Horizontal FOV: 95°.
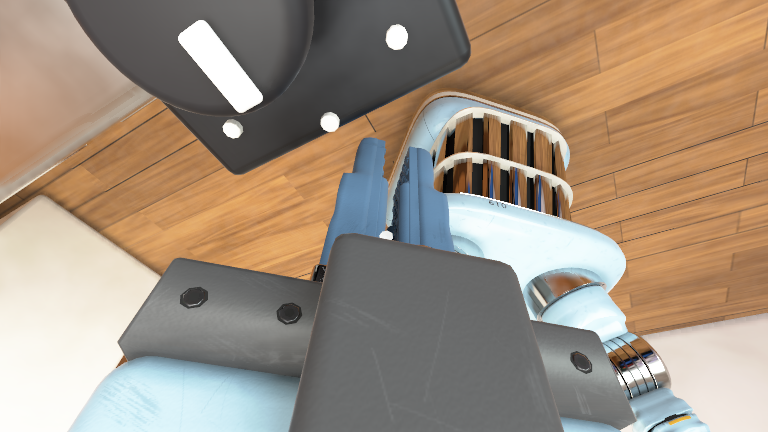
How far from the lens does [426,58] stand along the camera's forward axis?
0.274 feet

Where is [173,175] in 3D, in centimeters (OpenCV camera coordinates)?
(-75.1, -14.5, 125.4)

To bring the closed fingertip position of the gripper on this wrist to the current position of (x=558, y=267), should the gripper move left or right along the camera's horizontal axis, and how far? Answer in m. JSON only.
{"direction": "right", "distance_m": 0.359}

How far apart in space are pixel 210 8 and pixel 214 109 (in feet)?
0.058

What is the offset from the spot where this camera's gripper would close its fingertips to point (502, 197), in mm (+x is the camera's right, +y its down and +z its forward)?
(267, -21, 642)

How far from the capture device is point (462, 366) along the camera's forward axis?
0.142 feet

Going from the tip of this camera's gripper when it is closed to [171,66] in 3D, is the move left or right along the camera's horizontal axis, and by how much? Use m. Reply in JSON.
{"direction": "left", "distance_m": 0.040}

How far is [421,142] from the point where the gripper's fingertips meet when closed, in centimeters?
80.8

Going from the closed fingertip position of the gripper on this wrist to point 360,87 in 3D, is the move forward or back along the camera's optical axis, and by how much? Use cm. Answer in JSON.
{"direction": "back", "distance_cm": 6.8}

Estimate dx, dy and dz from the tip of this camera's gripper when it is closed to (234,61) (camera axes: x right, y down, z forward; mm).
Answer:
(-28, -6, -97)

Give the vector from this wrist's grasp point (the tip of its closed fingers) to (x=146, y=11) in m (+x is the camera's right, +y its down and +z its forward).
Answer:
(-0.041, -0.012, -0.101)

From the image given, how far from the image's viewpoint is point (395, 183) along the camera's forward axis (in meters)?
1.061

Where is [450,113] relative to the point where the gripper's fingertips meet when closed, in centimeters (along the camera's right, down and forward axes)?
(16.6, -24.0, 73.5)

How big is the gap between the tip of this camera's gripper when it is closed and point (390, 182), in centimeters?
97.5

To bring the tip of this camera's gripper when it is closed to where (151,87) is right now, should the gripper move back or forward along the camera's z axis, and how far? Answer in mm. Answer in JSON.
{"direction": "back", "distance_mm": 92}

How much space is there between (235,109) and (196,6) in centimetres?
1.7

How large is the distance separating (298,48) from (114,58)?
0.033 metres

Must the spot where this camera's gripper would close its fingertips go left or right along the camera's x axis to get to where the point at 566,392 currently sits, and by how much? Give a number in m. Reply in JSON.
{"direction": "right", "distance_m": 0.032}

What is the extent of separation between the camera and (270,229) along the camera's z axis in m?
1.410

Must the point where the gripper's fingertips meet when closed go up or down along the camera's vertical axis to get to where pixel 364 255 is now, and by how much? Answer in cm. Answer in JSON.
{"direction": "down", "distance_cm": 2.7}
